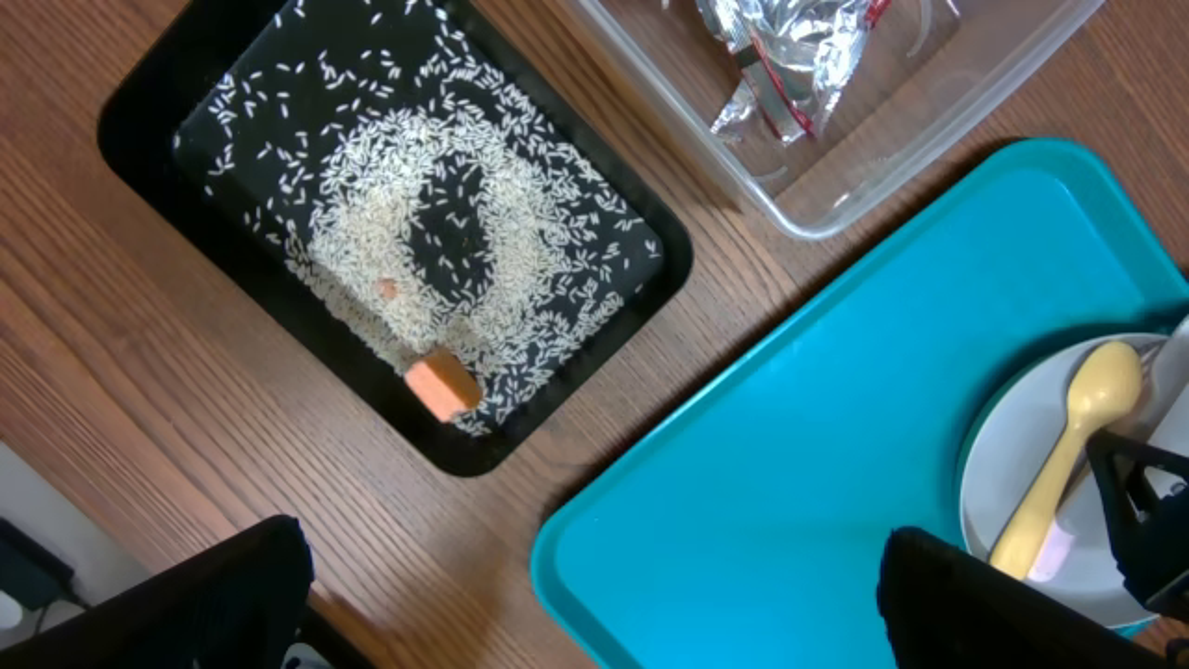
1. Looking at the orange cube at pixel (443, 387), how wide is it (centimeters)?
I'd put it at 3.7 centimeters.
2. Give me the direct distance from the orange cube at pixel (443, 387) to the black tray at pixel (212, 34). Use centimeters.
I'd say 21.7 centimeters.
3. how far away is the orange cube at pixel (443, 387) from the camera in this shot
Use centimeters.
32.2 centimeters.
